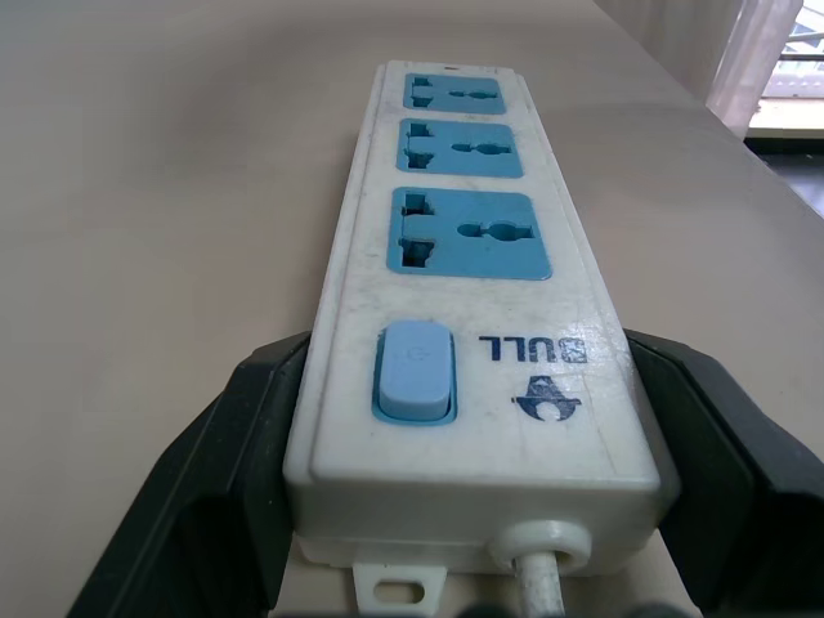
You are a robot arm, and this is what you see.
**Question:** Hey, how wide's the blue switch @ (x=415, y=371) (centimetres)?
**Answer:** 1.1

